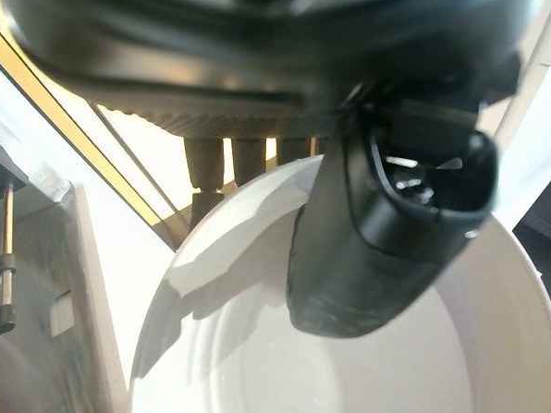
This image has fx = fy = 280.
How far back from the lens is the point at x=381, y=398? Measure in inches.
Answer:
5.0 in
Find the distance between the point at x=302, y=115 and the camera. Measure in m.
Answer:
0.066 m
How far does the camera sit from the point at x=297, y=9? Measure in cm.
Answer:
4.7 cm
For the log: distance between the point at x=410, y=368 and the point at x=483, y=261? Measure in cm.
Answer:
6.1 cm
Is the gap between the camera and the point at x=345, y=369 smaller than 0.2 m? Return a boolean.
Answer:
true
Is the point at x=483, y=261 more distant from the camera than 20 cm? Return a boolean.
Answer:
false
